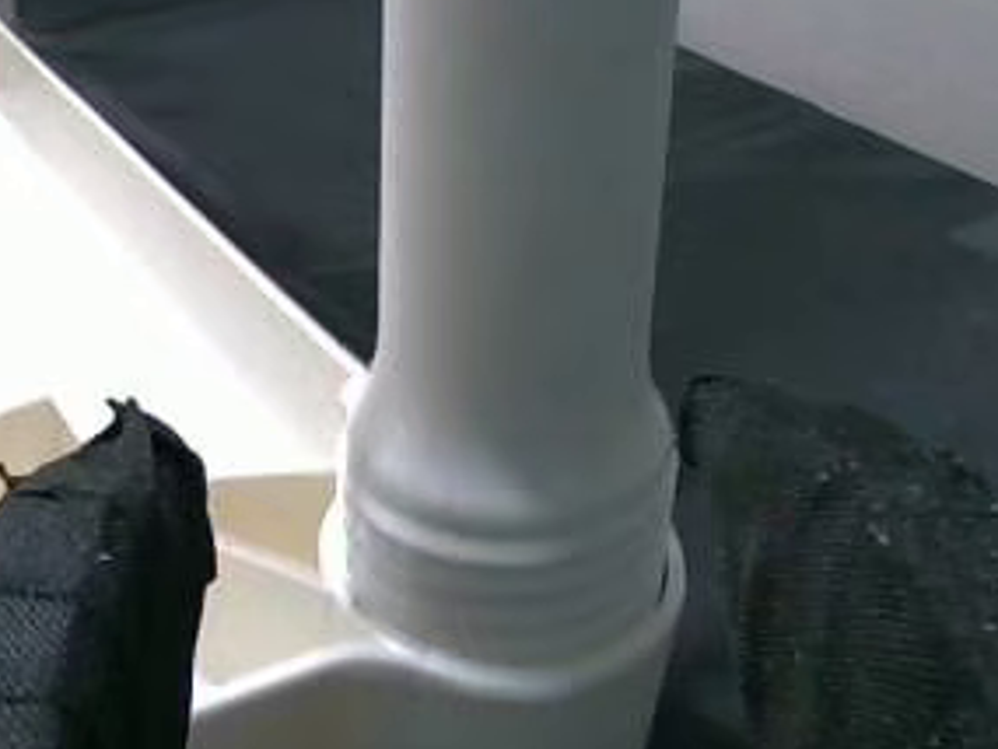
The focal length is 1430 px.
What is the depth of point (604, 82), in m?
0.164
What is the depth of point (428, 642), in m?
0.196
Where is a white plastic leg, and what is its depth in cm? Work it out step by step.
Position in the image: (506, 498)
Opposite edges: (384, 185), (656, 200)
Size in the image = sqrt((656 - 384)**2 + (200 - 185)**2) = 272 px
True size ~ 3.4 cm
Distance = focal length * true size / size in the image = 1430 * 3.4 / 272 = 17.9 cm
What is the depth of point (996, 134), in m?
0.462
